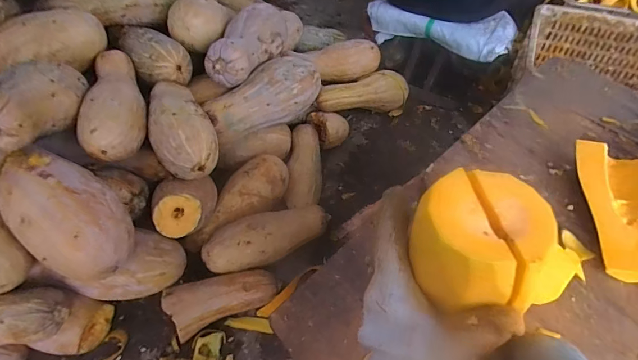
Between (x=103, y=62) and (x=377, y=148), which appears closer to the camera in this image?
(x=103, y=62)

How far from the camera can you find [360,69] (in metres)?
1.102

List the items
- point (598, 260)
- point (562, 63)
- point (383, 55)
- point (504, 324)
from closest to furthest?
point (504, 324) < point (598, 260) < point (562, 63) < point (383, 55)

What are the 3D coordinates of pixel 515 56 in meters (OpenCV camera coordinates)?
(0.624, -0.391, 1.162)

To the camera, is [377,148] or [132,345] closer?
[132,345]

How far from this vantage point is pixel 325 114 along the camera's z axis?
40.83 inches

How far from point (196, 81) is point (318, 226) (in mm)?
488

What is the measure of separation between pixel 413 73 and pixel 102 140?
0.961 metres

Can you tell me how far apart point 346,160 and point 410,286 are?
0.795m

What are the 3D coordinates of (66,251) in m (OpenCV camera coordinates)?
(-0.395, 0.112, 0.574)

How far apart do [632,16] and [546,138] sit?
0.771 m

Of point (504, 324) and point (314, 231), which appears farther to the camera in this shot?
point (314, 231)

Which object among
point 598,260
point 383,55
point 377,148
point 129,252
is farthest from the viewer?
point 383,55

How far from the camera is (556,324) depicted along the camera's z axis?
1.399 ft

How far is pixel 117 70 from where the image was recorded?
0.797m

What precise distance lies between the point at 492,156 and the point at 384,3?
0.703 metres

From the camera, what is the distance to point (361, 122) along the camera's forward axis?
116.0 cm

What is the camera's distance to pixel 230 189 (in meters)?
0.870

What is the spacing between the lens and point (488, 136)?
0.608 m

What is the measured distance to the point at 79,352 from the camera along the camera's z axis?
2.368ft

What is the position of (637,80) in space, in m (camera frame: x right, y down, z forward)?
(0.949, -0.295, 1.091)

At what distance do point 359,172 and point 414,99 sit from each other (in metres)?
0.367

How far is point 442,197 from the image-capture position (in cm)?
26.1
